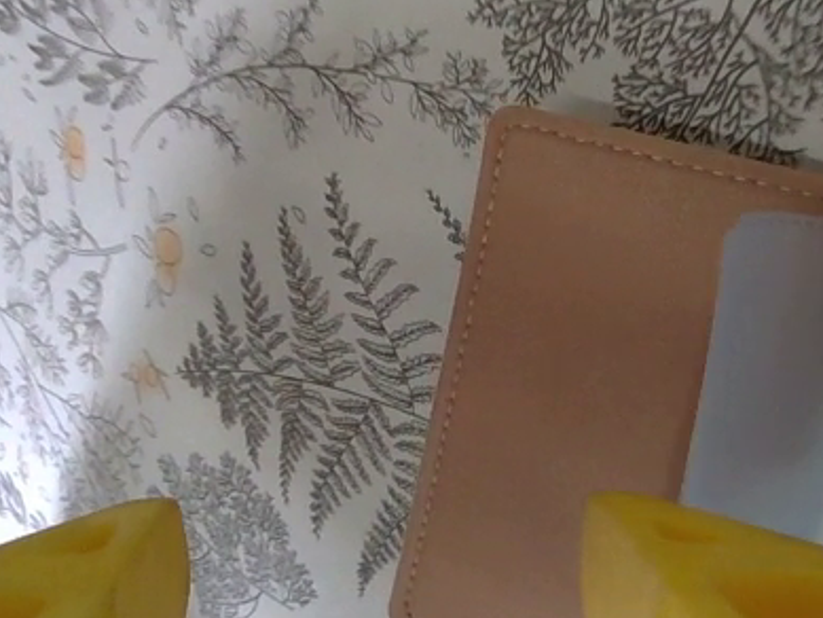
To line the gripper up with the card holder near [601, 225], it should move 1.4in right and 0.6in up.
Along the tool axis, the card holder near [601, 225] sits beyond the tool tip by 2.0in.
